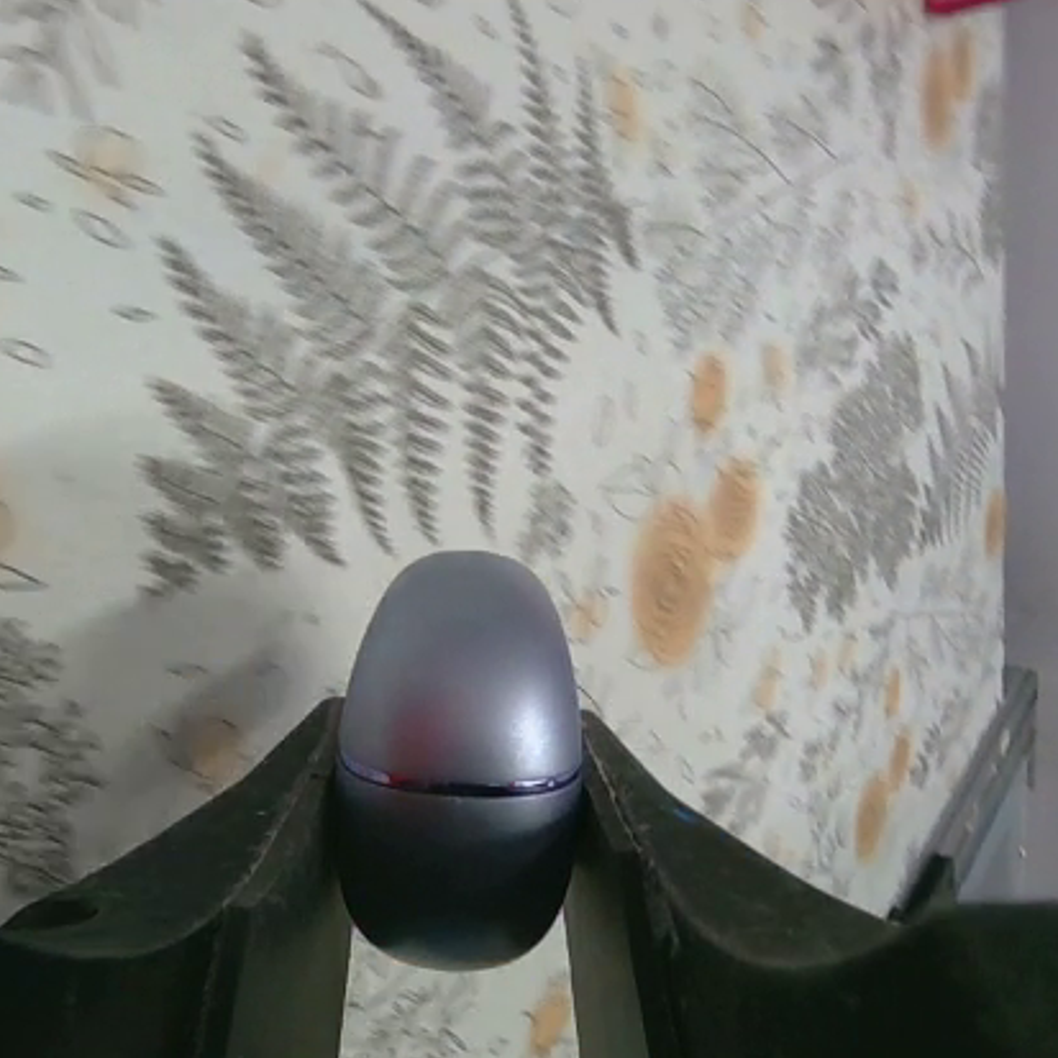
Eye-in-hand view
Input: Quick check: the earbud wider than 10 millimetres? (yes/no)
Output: Yes.
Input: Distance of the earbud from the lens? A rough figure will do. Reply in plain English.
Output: Along the camera's viewing axis, the earbud is 101 millimetres out.
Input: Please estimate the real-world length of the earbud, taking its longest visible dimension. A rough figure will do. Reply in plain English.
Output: The maximum extent of the earbud is roughly 48 millimetres.
